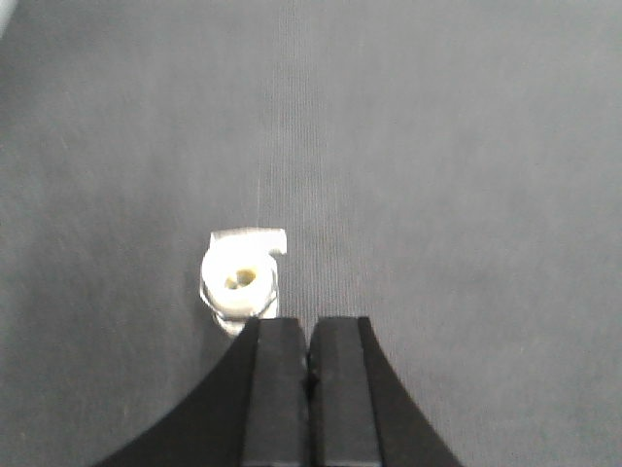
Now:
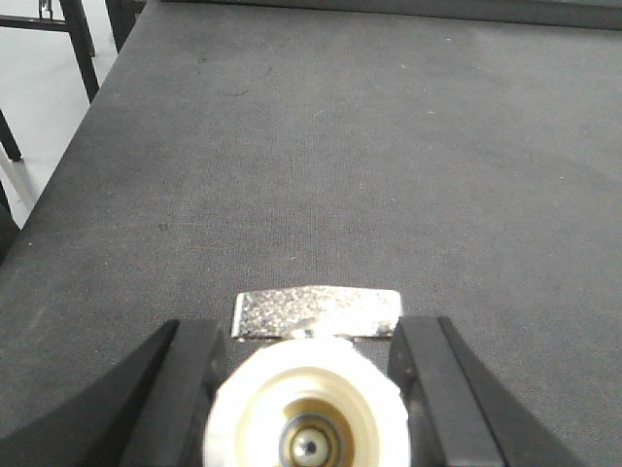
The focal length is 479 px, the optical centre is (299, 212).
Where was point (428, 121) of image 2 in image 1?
out of view
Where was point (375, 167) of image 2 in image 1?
[381, 22]
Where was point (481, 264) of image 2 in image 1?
[496, 144]
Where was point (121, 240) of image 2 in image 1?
[79, 116]
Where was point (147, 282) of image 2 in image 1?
[111, 167]
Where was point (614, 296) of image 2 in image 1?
out of view
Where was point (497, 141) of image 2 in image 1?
out of view
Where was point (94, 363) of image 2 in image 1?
[58, 258]
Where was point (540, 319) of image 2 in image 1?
[556, 208]
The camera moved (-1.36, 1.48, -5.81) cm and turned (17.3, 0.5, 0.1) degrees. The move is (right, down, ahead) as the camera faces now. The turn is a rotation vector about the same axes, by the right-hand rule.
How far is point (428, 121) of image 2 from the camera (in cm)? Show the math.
Match in image 1: out of view, so can't triangulate
Depth ≈ 60.6 cm
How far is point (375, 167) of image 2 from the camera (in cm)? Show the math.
Match in image 1: (381, 22)
Lens distortion: small
Without the rotation = (381, 22) rotated by (-17.3, -0.5, -0.1) degrees = (371, 176)
Disparity in y = 176 - 167 = 9 px, too small to triangulate
Depth ≈ 53.6 cm
